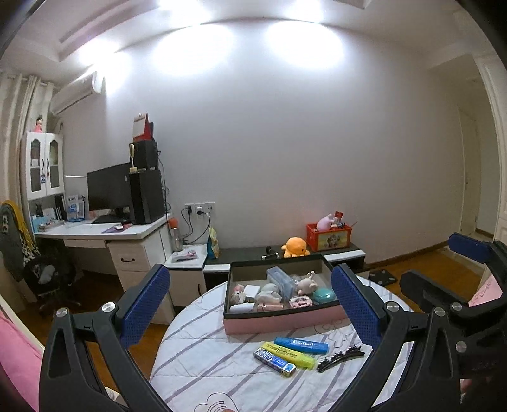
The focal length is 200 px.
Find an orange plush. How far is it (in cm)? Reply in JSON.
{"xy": [295, 247], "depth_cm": 129.5}
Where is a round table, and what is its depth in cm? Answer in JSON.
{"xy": [206, 364], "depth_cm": 25.7}
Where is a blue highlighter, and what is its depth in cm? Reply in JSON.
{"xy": [301, 344], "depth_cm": 28.4}
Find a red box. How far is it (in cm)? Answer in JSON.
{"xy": [328, 236], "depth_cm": 136.4}
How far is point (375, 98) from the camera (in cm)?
136.0
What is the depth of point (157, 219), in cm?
131.2
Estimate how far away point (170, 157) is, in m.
1.453
